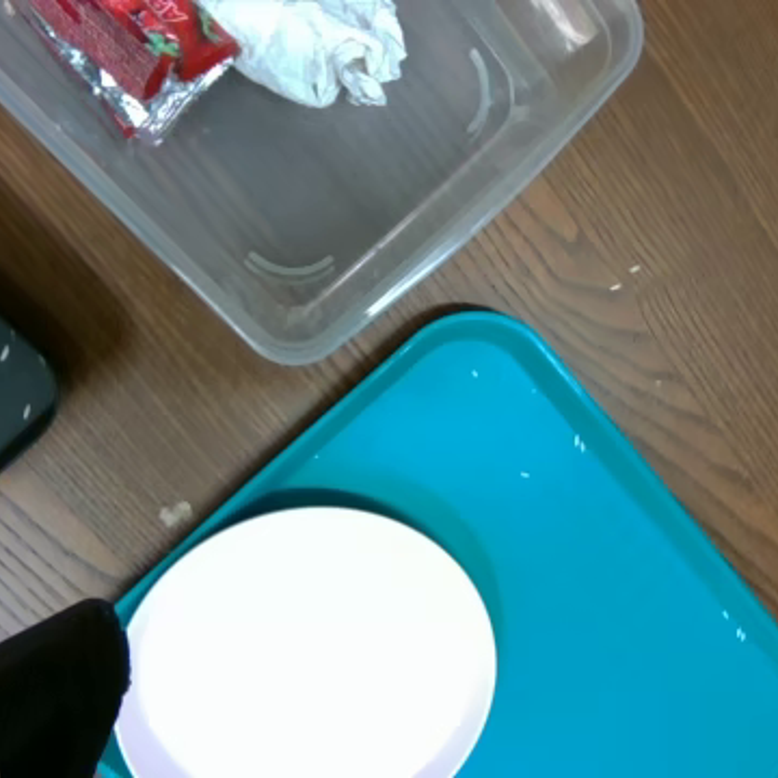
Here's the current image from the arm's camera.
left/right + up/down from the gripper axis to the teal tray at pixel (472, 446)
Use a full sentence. To line the gripper up with the teal tray at pixel (472, 446) in its own frame, it should move 0.4 centimeters to the right and 11.3 centimeters down.
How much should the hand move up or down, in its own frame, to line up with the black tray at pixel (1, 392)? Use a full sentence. The up/down move of the end effector in its own frame that lines it up with the black tray at pixel (1, 392) is 5.9 centimeters down.
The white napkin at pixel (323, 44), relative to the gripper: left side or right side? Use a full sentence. To line up with the white napkin at pixel (323, 44), the gripper must shift left.
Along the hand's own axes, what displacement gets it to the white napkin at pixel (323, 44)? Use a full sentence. Measured from the fingertips in gripper coordinates, the white napkin at pixel (323, 44) lies 5.6 centimeters to the left, 7.4 centimeters up and 23.9 centimeters forward.
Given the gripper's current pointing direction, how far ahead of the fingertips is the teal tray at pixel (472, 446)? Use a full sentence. Along the gripper's pointing direction, the teal tray at pixel (472, 446) lies ahead of the fingertips by 24.5 centimeters.
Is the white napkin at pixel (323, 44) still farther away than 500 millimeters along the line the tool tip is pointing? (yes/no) no
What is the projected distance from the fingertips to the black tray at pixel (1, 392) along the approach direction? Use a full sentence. Measured along the approach axis, the fingertips are short of the black tray at pixel (1, 392) by 19.7 centimeters.
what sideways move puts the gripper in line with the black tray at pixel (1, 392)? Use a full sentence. Measured sideways from the fingers, the position of the black tray at pixel (1, 392) is 19.8 centimeters to the left.
